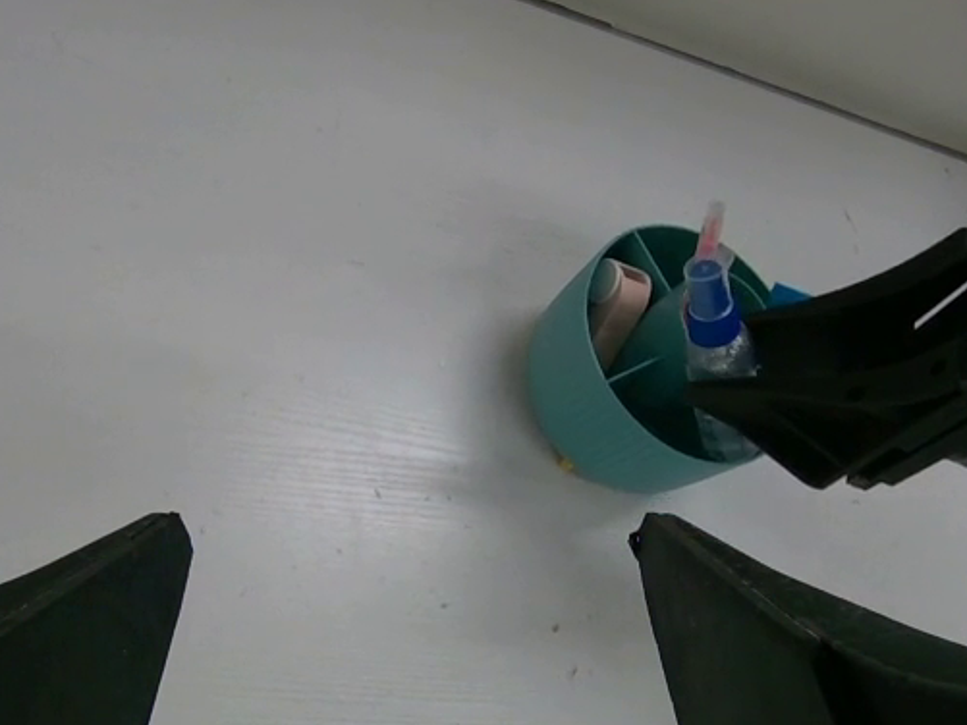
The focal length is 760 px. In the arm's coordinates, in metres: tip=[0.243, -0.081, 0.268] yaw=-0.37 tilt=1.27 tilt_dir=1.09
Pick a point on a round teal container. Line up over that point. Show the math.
Round teal container: at (622, 427)
Spot straight below the gripper: (255, 652)
Gap right in the picture ≈ 0.172 m
Gap up in the picture ≈ 0.114 m
Picture right, in the arm's axes = (cos(yaw), sin(yaw)) = (cos(-0.37), sin(-0.37)) = (0.932, -0.362)
Picture up, in the arm's axes = (-sin(yaw), cos(yaw)) = (0.362, 0.932)
Move = gap right × picture right + gap up × picture up = 0.172 × (0.932, -0.362) + 0.114 × (0.362, 0.932) = (0.202, 0.044) m
Goal = tip + move = (0.243, -0.081) + (0.202, 0.044) = (0.445, -0.037) m
Length of the move = √(0.202² + 0.044²) = 0.207 m
Already lined up (within 0.02 m)? 0.207 ≥ 0.02, so no
